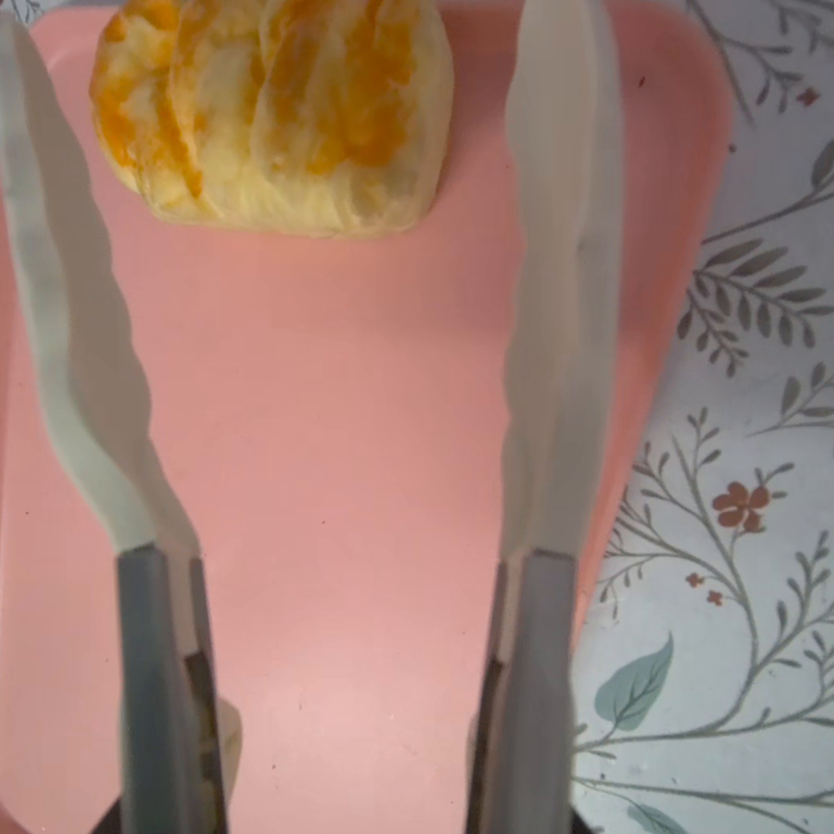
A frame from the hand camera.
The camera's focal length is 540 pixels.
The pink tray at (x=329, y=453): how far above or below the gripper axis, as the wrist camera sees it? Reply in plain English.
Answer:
The pink tray is 4 millimetres up.
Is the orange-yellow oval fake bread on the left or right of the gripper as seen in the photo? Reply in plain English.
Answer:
Left, no doubt.
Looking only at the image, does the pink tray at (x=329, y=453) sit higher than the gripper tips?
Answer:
Yes.
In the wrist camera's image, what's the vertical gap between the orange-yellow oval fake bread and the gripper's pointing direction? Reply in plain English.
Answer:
Around 102 millimetres up, I think.
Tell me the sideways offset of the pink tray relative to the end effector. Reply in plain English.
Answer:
Probably 3 millimetres left.
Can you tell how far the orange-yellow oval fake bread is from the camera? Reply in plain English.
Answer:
Roughly 141 millimetres.
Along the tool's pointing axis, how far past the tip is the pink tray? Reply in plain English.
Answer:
Roughly 111 millimetres ahead of the tips.
